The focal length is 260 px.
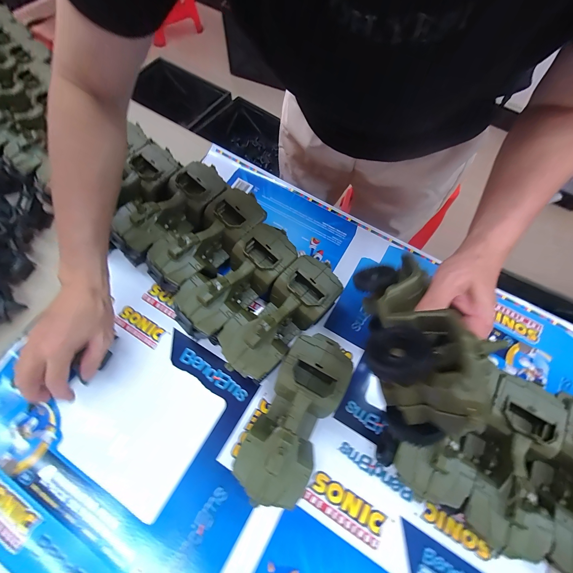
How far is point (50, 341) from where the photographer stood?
10.67 inches

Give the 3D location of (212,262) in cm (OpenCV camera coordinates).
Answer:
(-11.3, -3.7, 39.1)

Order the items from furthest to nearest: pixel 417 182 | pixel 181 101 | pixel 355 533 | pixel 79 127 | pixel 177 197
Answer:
pixel 181 101
pixel 417 182
pixel 177 197
pixel 355 533
pixel 79 127

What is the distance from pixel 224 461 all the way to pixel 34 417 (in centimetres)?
25.1

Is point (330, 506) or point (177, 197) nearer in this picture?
point (330, 506)

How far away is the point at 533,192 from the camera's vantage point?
252 mm

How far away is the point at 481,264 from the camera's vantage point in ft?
0.748

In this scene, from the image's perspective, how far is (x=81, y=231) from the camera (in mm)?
278

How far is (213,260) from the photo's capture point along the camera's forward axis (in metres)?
0.393

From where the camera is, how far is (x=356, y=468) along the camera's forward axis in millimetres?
325

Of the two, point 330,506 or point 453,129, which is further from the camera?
point 453,129

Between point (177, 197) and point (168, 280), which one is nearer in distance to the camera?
point (168, 280)

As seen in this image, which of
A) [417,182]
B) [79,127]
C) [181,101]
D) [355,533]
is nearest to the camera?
[79,127]

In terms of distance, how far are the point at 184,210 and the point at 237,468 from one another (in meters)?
0.359

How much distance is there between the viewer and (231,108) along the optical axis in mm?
1144

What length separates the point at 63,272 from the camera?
0.285 metres

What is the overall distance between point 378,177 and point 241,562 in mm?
587

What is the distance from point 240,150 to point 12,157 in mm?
865

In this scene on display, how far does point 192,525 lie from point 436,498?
0.894ft

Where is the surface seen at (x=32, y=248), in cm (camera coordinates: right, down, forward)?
(-41.6, -6.1, 41.9)

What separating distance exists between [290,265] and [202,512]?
0.318 m

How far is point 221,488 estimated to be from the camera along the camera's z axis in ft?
1.023

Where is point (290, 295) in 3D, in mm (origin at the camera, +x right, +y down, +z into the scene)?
(6, 12, 337)
